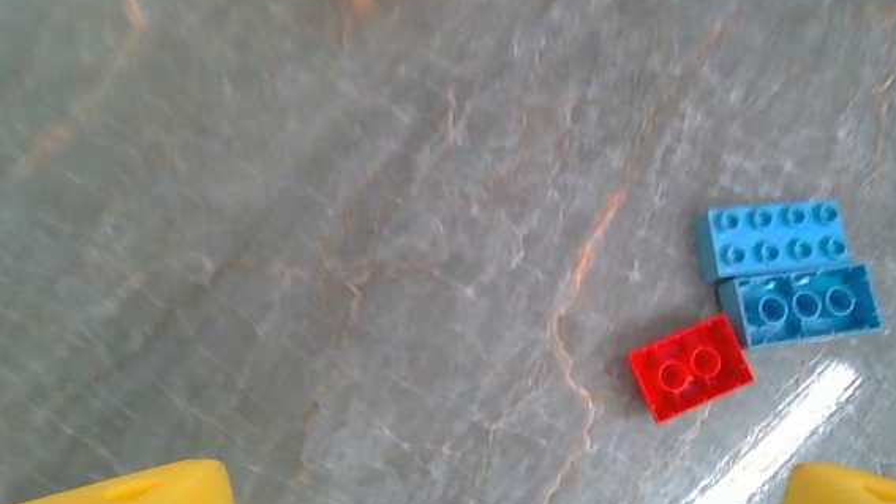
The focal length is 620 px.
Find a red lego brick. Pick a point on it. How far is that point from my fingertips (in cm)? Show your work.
Where the fingertips would meet: pixel (505, 490), depth ≈ 9.4 cm
Red lego brick: pixel (697, 365), depth ≈ 27.1 cm
Forward = object depth - fingertip depth = 27.1 - 9.4 = 17.7 cm
Right of the fingertips ≈ 8.6 cm
Down from the fingertips ≈ 1.1 cm
Total distance = √(forward² + right² + down²) = √(17.7² + 8.6² + 1.1²) = 19.7 cm
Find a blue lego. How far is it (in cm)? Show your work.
Location: (787, 307)
Edges: (727, 315), (874, 297)
Span in the image = √((874 - 727)² + (315 - 297)²) = 148 px
True span ≈ 6.8 cm
Distance from the camera = focal length · true span / span in the image = 620 · 6.8 / 148 = 28.5 cm
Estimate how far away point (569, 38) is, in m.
0.323
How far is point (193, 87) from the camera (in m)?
0.304
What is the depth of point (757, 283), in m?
0.285
